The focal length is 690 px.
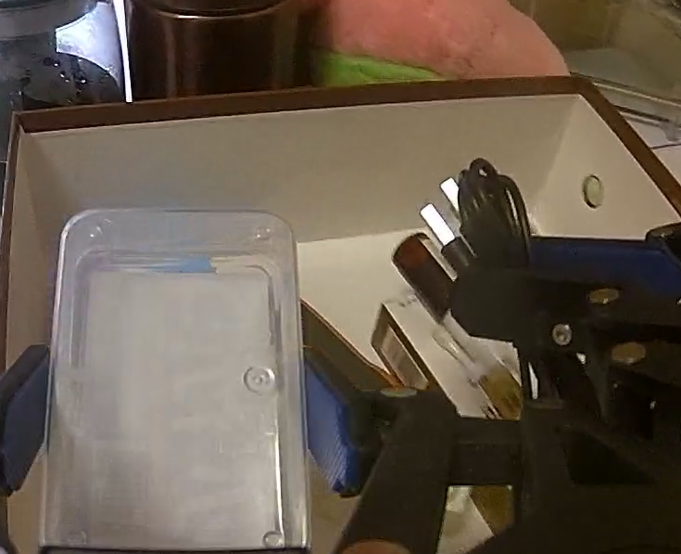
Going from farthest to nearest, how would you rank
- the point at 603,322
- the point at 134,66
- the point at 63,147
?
1. the point at 134,66
2. the point at 63,147
3. the point at 603,322

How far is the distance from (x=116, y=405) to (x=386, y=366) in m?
0.256

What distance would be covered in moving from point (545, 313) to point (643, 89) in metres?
0.516

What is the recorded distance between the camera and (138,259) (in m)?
0.153

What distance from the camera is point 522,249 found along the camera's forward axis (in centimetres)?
18.3

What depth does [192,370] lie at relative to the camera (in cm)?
14.4

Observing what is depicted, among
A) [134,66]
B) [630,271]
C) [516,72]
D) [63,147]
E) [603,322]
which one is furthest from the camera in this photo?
[516,72]

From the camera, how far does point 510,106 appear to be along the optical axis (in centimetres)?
40.4

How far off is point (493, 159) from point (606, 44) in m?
0.239

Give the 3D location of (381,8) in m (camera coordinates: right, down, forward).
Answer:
(0.032, -0.174, 0.435)

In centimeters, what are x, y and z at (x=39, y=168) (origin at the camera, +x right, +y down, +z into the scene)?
(-15.6, -5.6, 33.3)

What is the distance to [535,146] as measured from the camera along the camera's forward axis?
43.8 centimetres

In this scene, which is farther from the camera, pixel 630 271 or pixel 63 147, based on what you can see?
pixel 63 147

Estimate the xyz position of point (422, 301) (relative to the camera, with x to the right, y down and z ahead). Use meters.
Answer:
(0.044, 0.013, 0.368)

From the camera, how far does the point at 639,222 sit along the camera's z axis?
1.265 ft

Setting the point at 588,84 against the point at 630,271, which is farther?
the point at 588,84

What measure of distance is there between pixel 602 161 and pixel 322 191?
17.8 centimetres

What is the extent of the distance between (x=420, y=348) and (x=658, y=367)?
24.2cm

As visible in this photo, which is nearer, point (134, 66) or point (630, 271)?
point (630, 271)

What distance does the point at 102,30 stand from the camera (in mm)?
363

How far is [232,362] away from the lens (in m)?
0.147

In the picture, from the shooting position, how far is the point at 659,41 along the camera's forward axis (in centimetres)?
56.2

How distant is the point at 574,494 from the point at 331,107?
31.1 cm
